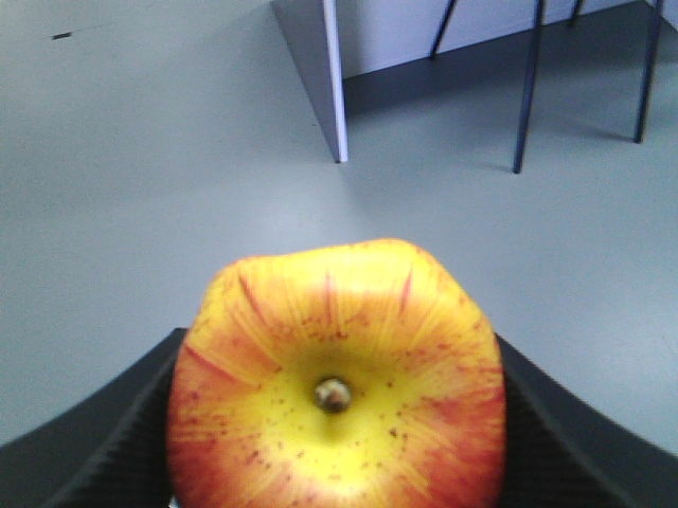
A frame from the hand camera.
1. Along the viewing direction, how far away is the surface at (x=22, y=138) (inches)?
roughly 63.1 in
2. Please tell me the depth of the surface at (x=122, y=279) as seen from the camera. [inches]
roughly 51.9 in
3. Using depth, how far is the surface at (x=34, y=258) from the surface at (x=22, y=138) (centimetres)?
roughly 46.0 cm
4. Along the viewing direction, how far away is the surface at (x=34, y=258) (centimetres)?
roughly 137.1 cm
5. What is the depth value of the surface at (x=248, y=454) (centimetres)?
roughly 8.3 cm
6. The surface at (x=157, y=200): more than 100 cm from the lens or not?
yes
